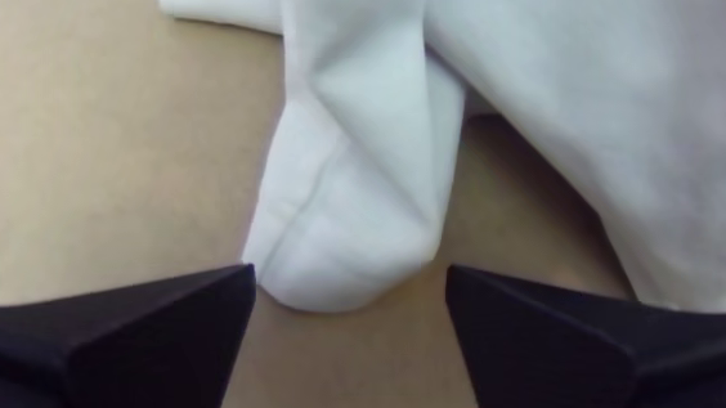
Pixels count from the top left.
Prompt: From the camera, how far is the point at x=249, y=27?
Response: 163 millimetres.

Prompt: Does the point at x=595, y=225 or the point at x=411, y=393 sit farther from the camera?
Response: The point at x=595, y=225.

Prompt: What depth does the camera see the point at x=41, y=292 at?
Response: 116 millimetres.

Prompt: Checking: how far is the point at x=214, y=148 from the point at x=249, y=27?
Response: 56 millimetres.

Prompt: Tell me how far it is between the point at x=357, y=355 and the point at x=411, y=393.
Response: 20 millimetres.

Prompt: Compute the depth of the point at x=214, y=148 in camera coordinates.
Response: 142 millimetres.

